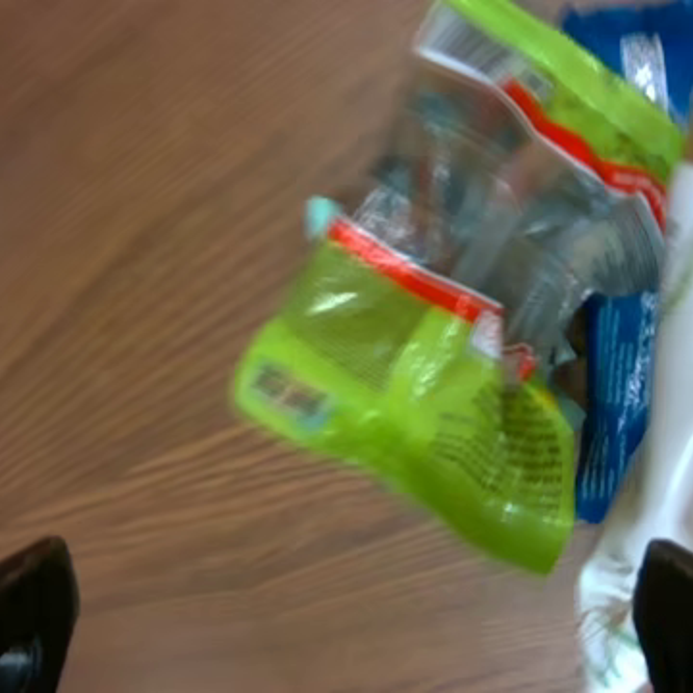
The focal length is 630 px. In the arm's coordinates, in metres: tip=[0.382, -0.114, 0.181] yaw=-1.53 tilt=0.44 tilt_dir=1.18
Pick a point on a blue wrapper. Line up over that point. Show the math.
Blue wrapper: pixel (655, 41)
Where the gripper would land: (500, 370)
Gap right in the picture: about 0.035 m
Gap up in the picture: about 0.103 m
Picture right, in the arm's axes = (cos(yaw), sin(yaw)) = (cos(-1.53), sin(-1.53)) = (0.041, -0.999)
Picture up, in the arm's axes = (-sin(yaw), cos(yaw)) = (0.999, 0.041)
Move = gap right * picture right + gap up * picture up = 0.035 * (0.041, -0.999) + 0.103 * (0.999, 0.041) = (0.104, -0.031) m
New position = tip + move = (0.382, -0.114) + (0.104, -0.031) = (0.486, -0.145) m
Length of the move = sqrt(0.104^2 + (-0.031)^2) = 0.109 m
Lined up before the move (within 0.02 m)? 0.109 >= 0.02, so no
